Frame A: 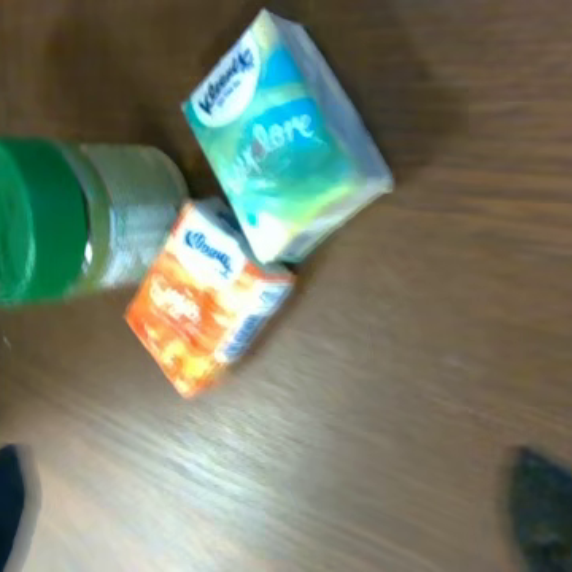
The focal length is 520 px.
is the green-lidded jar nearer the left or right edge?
left
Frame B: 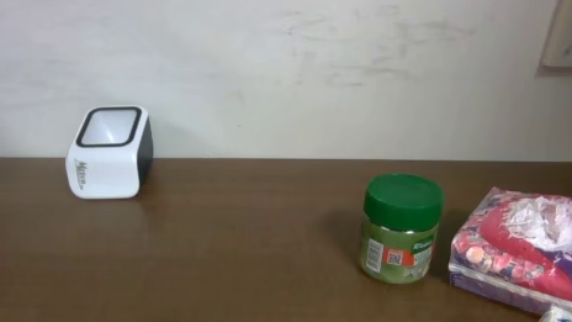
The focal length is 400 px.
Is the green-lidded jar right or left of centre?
right
